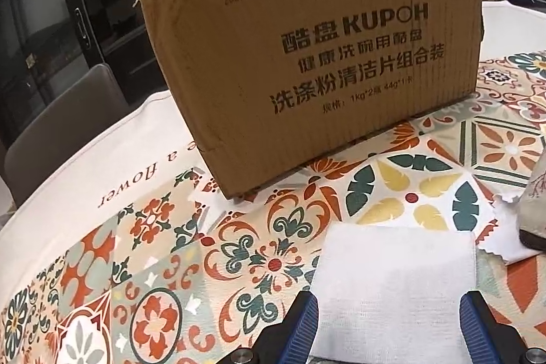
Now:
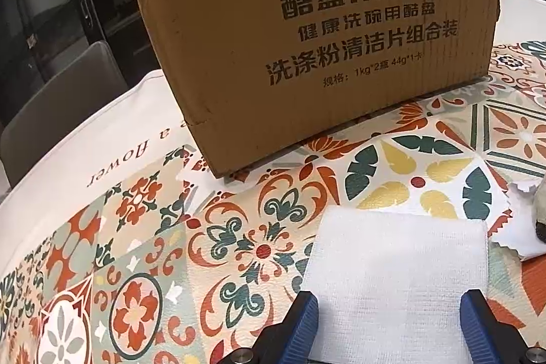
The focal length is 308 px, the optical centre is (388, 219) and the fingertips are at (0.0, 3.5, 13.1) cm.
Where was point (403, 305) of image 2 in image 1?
[400, 307]
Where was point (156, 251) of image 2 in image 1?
[173, 267]
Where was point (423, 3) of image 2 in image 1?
[411, 30]
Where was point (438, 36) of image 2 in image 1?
[426, 60]
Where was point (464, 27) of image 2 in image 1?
[450, 50]
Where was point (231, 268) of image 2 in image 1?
[246, 280]
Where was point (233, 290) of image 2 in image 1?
[248, 300]
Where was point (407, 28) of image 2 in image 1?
[397, 55]
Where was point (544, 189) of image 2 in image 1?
[525, 200]
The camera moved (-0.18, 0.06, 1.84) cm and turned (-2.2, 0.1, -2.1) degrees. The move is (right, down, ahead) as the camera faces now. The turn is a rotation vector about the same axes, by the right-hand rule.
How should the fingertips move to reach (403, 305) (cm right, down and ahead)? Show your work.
Match in image 1: (400, 307)
Lens distortion: small
Without the rotation = (400, 307) rotated by (2.2, -0.1, 2.1) degrees = (396, 295)
Disparity in y = 295 - 305 = -10 px
Pixels from centre = 295 - 219 = 76 px
Depth = (focal length · move down - pixels from centre · move ahead) / disparity = (308 · 0.06 - 76 · 1.84) / (-10) = (18.48 - 139.84) / (-10) = -121.36 / (-10) = 12.1 cm
Right of the camera = (x - centre x) · depth / focal length = (403 - 388) · 12.1 / 308 = 0.6 cm
Down from the camera = (y - centre y) · depth / focal length = (305 - 219) · 12.1 / 308 = 3.4 cm
From the fingertips = (right, down, depth) - fingertips = (0.6, 3.4, 12.1) - (0.0, 3.5, 13.1) = (0.6, -0.1, -1.0) cm
Between the fingers? yes
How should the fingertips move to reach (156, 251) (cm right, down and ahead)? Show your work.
Match in image 1: (173, 267)
Lens distortion: too large to triangulate
Depth by eye ≈ 14.7 cm
Right of the camera ≈ -14.1 cm
Down from the camera ≈ 1.9 cm
From the fingertips = (right, down, depth) - fingertips = (-14.1, 1.9, 14.7) - (0.0, 3.5, 13.1) = (-14.1, -1.6, 1.6) cm
Between the fingers? no
